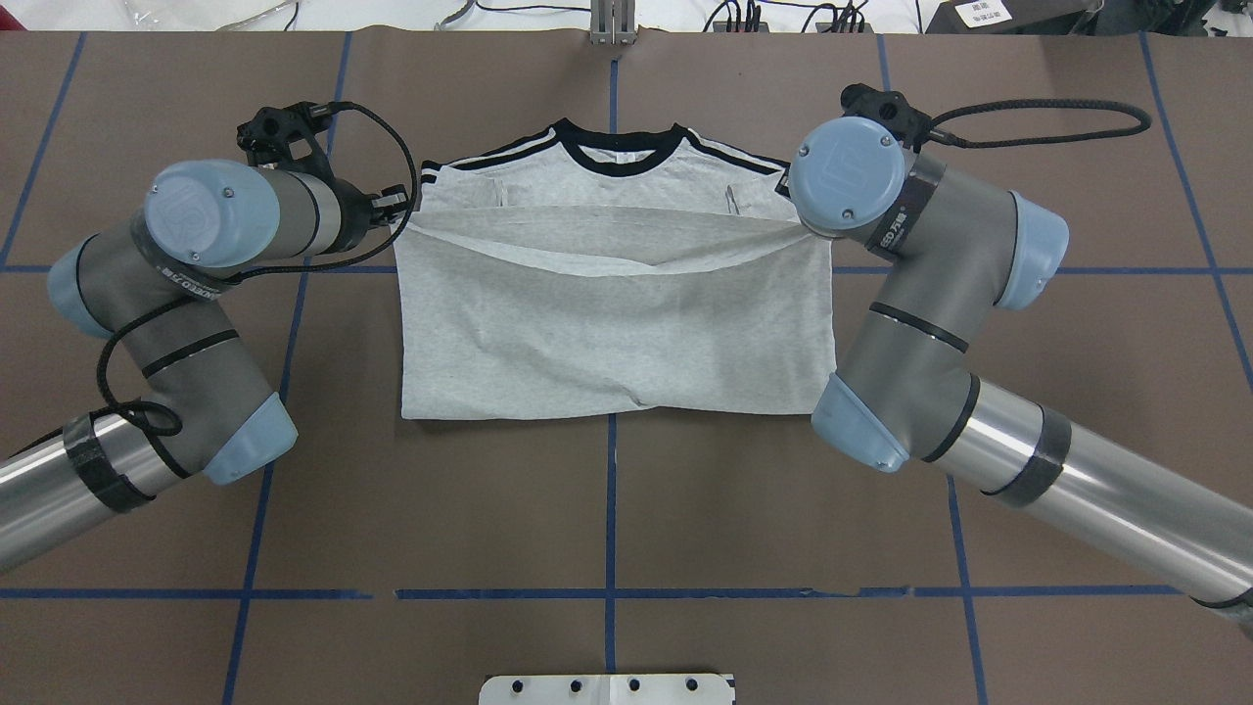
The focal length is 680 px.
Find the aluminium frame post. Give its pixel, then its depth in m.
(611, 22), 0.992 m
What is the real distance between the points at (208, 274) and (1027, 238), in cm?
59.6
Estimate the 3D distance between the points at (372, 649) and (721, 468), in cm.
43.2
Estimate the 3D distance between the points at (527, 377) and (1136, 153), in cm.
91.6
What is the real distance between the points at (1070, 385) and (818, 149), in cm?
59.4
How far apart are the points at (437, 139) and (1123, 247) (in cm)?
95.2
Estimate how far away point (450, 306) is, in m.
0.859
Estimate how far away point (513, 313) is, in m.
0.861
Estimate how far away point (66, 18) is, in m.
1.160
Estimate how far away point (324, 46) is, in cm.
102.6
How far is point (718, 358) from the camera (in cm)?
84.6
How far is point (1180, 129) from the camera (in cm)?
98.7
